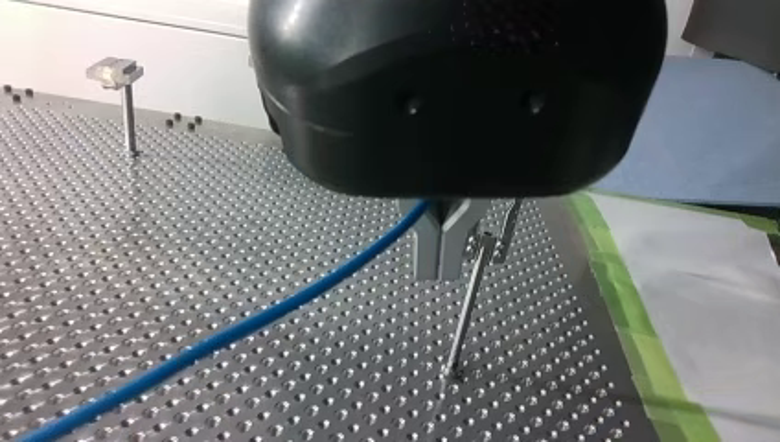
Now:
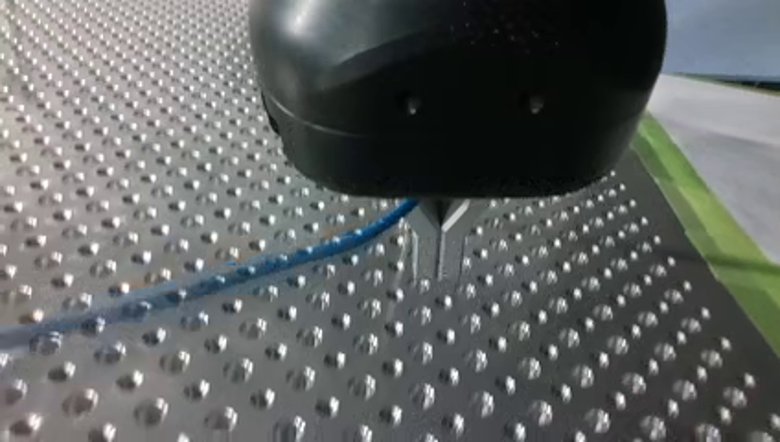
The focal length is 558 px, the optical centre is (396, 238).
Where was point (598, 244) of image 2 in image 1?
[571, 389]
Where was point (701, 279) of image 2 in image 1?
[638, 415]
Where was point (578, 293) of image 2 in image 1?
[555, 432]
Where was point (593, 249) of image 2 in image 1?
[567, 394]
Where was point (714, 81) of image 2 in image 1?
[680, 207]
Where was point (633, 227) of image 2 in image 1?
[596, 373]
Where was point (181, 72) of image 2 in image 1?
[280, 250]
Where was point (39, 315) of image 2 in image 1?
out of view
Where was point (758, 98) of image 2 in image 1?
[716, 223]
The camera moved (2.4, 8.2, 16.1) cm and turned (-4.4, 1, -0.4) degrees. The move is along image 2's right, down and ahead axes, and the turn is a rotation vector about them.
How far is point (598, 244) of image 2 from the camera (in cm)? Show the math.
Match in image 1: (571, 389)
Lens distortion: small
Corrected for the turn = (571, 389) rotated by (4.4, -1, 0.4) degrees = (557, 344)
Disparity in y = 344 − 244 = 100 px
Pixels from centre = 344 − 238 = 106 px
Depth = (focal length × move down − pixels from centre × move ahead) ÷ disparity = (558 × 8.2 − 106 × 16.1) ÷ 100 = (4575.6 − 1706.6) ÷ 100 = 2869 ÷ 100 = 28.7 cm
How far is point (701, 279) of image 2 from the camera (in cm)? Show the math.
Match in image 1: (638, 415)
Lens distortion: small
Corrected for the turn = (638, 415) rotated by (4.4, -1, 0.4) degrees = (621, 369)
Disparity in y = 369 − 279 = 90 px
Pixels from centre = 369 − 238 = 131 px
Depth = (focal length × move down − pixels from centre × move ahead) ÷ disparity = (558 × 8.2 − 131 × 16.1) ÷ 90 = (4575.6 − 2109.1) ÷ 90 = 2466.5 ÷ 90 = 27.4 cm
